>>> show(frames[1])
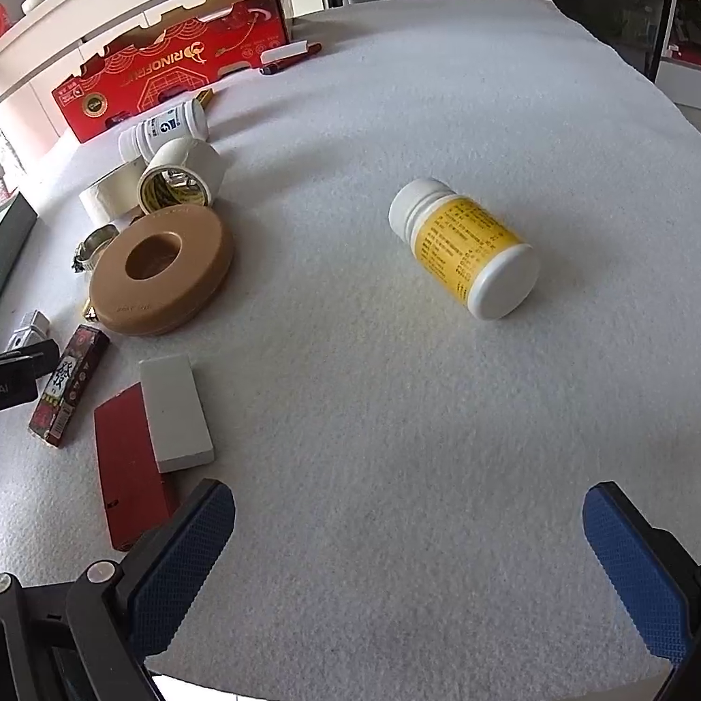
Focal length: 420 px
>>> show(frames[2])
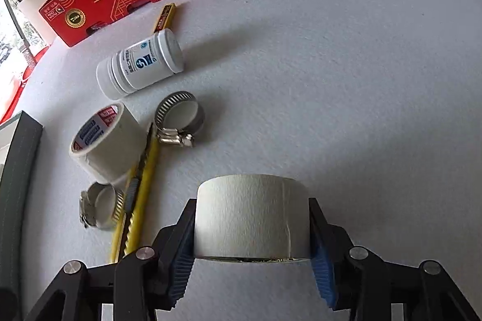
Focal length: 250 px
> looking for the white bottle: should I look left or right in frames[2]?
left
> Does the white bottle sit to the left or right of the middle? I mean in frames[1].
right
